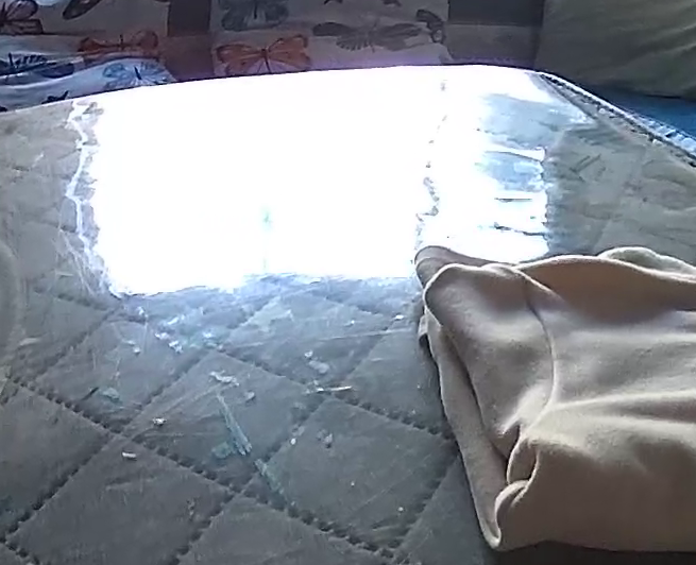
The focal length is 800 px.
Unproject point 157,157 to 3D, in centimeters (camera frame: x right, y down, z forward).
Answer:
(-12.2, -8.2, 49.1)

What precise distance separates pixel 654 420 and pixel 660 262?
0.144 m

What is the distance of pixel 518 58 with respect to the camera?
2157 millimetres

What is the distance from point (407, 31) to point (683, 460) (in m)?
1.920

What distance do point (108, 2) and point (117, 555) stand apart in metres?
1.804

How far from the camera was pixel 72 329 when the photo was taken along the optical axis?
31.0cm

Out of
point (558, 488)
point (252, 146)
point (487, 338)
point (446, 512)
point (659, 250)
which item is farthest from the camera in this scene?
point (252, 146)

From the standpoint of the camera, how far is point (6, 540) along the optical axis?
209 mm

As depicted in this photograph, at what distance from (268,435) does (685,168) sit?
40.9 centimetres

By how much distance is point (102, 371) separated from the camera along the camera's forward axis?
28.3cm

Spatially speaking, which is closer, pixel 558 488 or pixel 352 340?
pixel 558 488

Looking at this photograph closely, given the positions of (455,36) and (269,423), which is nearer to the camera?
(269,423)

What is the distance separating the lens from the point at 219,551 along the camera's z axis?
0.679 ft

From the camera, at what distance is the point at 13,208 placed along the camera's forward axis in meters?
0.428

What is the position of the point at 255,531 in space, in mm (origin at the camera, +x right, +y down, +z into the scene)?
(-27, 69, 214)

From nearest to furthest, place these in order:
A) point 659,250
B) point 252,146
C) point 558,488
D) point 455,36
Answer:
point 558,488
point 659,250
point 252,146
point 455,36

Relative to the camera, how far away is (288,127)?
0.541 meters

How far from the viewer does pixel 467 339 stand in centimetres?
25.5

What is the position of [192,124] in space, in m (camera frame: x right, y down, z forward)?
(-0.112, -0.114, 0.548)

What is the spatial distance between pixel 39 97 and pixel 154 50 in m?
0.331

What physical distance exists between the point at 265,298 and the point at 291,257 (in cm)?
4.6

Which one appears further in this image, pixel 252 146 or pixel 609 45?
pixel 609 45

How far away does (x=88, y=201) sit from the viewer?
0.431 metres
